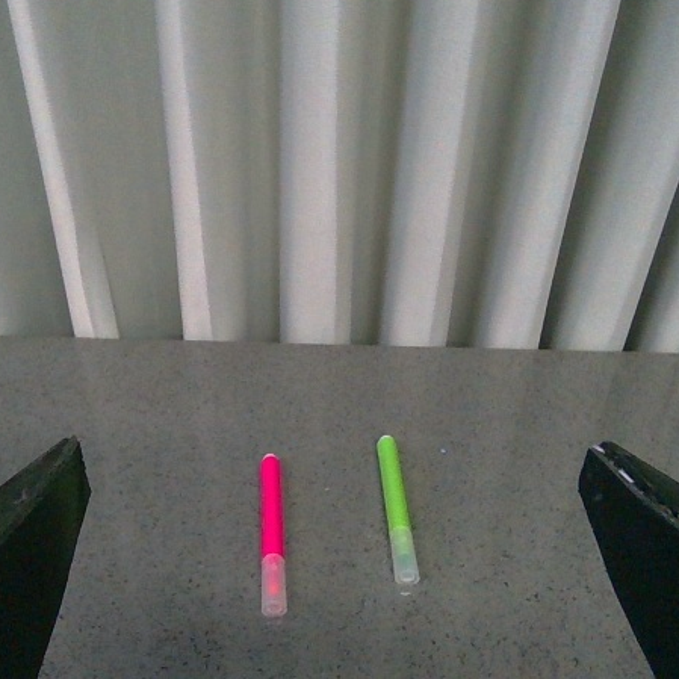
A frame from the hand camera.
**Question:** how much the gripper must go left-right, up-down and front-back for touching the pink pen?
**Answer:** 11 millimetres to the left, 260 millimetres down, 234 millimetres forward

